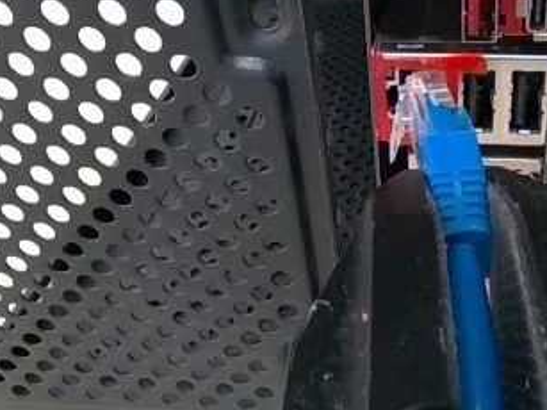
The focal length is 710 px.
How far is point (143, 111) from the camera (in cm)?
13.4
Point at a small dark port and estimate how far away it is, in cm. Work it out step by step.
Position in the image: (526, 111)
Edges: (525, 133), (529, 72)
Apparent size = sqrt((529 - 525)**2 + (133 - 72)**2) = 61 px
Physical size ~ 1.2 cm
Distance from the camera = focal length * physical size / apparent size = 710 * 1.2 / 61 = 14.0 cm
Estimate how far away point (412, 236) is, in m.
0.075
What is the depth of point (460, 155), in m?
0.096
